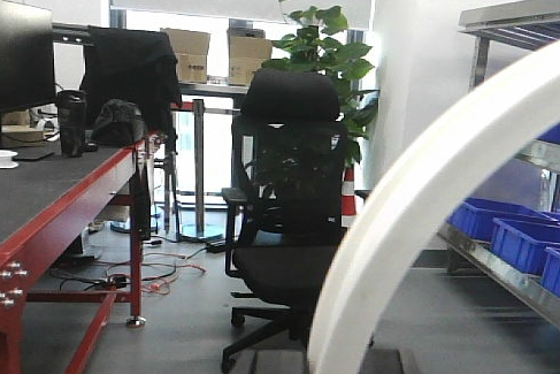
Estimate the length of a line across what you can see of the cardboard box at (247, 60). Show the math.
True size ≈ 20.8 cm
Edge pixels: (229, 60), (265, 60)
Apparent size = 265 − 229 = 36 px
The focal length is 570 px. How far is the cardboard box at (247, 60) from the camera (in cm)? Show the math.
Depth = focal length × true size / apparent size = 570 × 20.8 / 36 = 329.3 cm
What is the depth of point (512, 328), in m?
2.643
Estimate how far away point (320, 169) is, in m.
2.381
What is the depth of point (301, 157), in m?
2.391
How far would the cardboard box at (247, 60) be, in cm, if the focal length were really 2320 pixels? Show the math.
Depth = focal length × true size / apparent size = 2320 × 20.8 / 36 = 1340.4 cm
